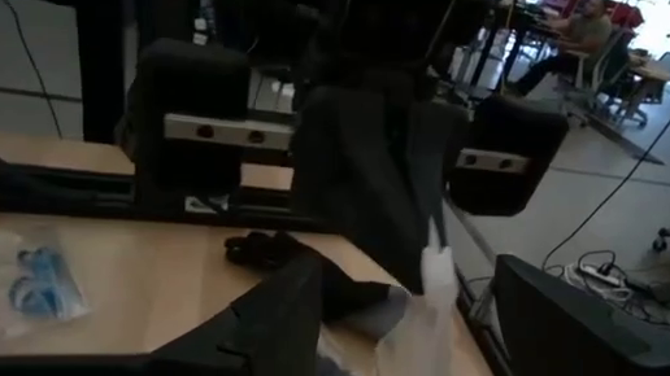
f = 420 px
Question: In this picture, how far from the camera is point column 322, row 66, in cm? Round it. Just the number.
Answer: 19

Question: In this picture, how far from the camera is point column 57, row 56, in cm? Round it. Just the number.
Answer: 278

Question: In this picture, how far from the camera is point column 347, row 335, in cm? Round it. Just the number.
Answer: 44

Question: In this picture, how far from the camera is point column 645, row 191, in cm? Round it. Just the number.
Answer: 311

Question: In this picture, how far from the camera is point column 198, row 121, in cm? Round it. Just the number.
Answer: 17

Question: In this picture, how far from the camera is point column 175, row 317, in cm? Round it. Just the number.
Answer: 41

